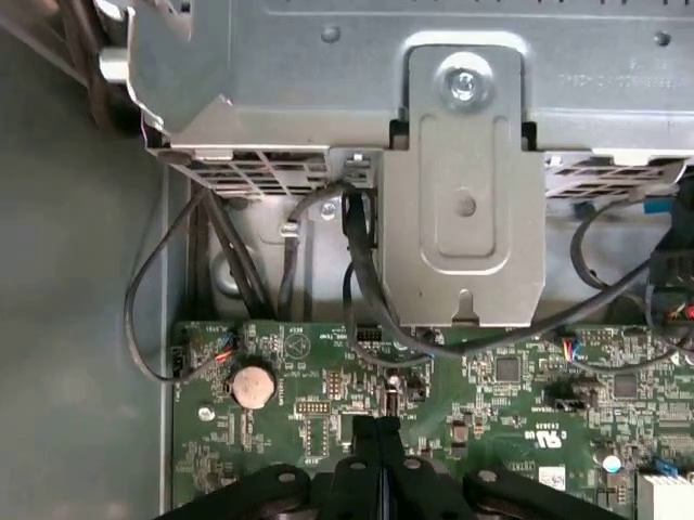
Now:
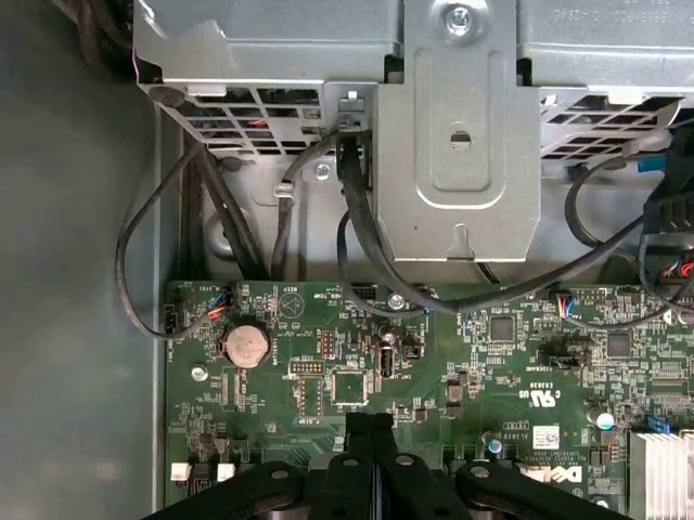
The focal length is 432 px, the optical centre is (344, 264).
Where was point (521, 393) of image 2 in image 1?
[526, 434]
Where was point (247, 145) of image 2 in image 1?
[254, 189]
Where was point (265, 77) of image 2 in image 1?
[271, 143]
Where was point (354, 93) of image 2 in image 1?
[359, 156]
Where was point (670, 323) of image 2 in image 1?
[678, 364]
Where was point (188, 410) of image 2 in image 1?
[195, 449]
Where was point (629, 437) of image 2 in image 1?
[636, 478]
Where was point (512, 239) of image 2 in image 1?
[517, 305]
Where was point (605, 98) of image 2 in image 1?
[610, 159]
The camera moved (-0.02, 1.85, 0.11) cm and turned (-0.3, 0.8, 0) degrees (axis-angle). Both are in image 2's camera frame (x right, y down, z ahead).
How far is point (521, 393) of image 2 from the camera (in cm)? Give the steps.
Same point in image 1: (526, 434)
Lens distortion: small
Corrected for the turn = (526, 434) rotated by (0.3, -0.8, 0) degrees = (519, 430)
Disparity in y = 430 - 393 = 37 px
Pixels from centre = 430 - 264 = 166 px
Depth = (focal length × move down - pixels from centre × move ahead) / disparity = (432 × 1.85 - 166 × 0.11) / 37 = (799.2 - 18.26) / 37 = 780.94 / 37 = 21.1 cm
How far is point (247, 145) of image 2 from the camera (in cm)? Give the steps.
Same point in image 1: (254, 189)
Lens distortion: small
Corrected for the turn = (254, 189) rotated by (0.3, -0.8, 0) degrees = (248, 186)
Disparity in y = 186 - 145 = 41 px
Pixels from centre = 186 - 264 = -78 px
Depth = (focal length × move down - pixels from centre × move ahead) / disparity = (432 × 1.85 - (-78) × 0.11) / 41 = (799.2 - (-8.58)) / 41 = 807.78 / 41 = 19.7 cm
